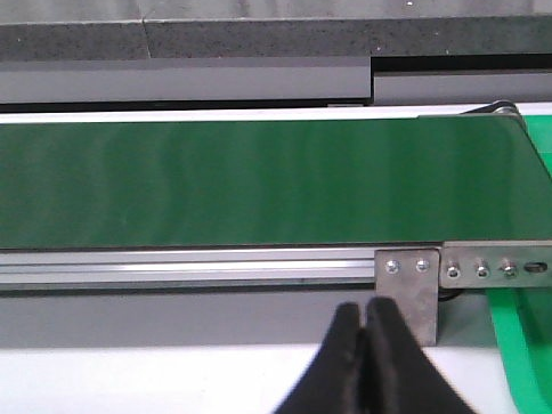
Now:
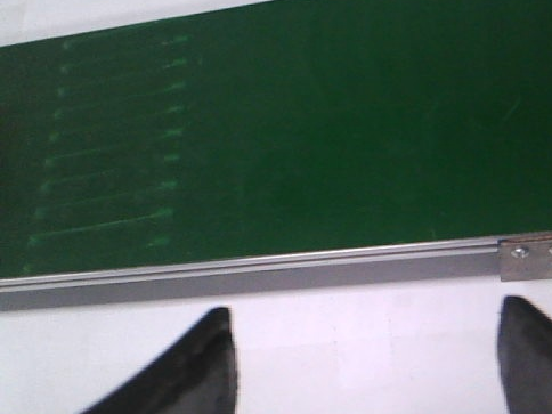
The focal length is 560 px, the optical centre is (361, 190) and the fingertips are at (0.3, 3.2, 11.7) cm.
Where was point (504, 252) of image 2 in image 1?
[379, 266]
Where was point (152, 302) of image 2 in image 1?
[21, 350]
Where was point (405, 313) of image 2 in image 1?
[281, 366]
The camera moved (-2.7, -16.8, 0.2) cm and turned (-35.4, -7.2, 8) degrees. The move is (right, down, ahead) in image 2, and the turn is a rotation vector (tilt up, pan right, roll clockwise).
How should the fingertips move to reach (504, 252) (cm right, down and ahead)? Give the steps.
Same point in image 1: (379, 266)
Lens distortion: small
Without the rotation = (379, 266) rotated by (35.4, 7.2, -8) degrees = (444, -114)
Shift in y = -114 - 252 = -366 px
Pixels from centre = -114 - 190 = -304 px
Depth = (focal length × move down - pixels from centre × move ahead) / shift = (560 × (-16.8) - (-304) × 0.2) / (-366) = (-9408 - (-60.8)) / (-366) = -9347.2 / (-366) = 25.5 cm
Right of the camera = (x - centre x) × depth / focal length = (504 - 361) × 25.5 / 560 = 6.5 cm
Down from the camera = (y - centre y) × depth / focal length = (252 - 190) × 25.5 / 560 = 2.8 cm
From the fingertips = (right, down, depth) - fingertips = (6.5, 2.8, 25.5) - (0.3, 3.2, 11.7) = (6.2, -0.4, 13.8) cm
Between the fingers? no
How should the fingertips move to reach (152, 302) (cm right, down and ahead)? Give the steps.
Same point in image 1: (21, 350)
Lens distortion: small
Without the rotation = (21, 350) rotated by (35.4, 7.2, -8) degrees = (112, 34)
Shift in y = 34 - 302 = -268 px
Pixels from centre = 34 - 190 = -156 px
Depth = (focal length × move down - pixels from centre × move ahead) / shift = (560 × (-16.8) - (-156) × 0.2) / (-268) = (-9408 - (-31.2)) / (-268) = -9376.8 / (-268) = 35.0 cm
Right of the camera = (x - centre x) × depth / focal length = (152 - 361) × 35.0 / 560 = -13.1 cm
Down from the camera = (y - centre y) × depth / focal length = (302 - 190) × 35.0 / 560 = 7.0 cm
From the fingertips = (right, down, depth) - fingertips = (-13.1, 7.0, 35.0) - (0.3, 3.2, 11.7) = (-13.4, 3.8, 23.3) cm
Between the fingers? no
